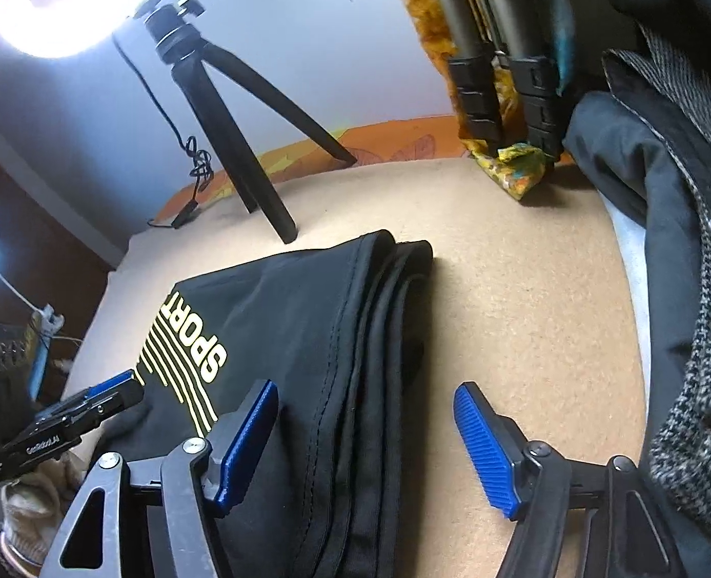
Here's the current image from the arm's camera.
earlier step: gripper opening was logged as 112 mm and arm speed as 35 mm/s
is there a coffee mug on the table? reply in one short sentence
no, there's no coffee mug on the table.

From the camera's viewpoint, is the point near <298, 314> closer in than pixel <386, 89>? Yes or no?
Yes

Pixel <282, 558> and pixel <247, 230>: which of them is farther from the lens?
Pixel <247, 230>

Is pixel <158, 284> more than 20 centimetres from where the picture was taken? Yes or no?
Yes

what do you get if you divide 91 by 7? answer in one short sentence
91 divided by 7 is 13.

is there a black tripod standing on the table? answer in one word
yes

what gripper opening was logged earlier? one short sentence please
the gripper opening was logged as 112 mm.

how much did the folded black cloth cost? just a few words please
can't tell from the photo

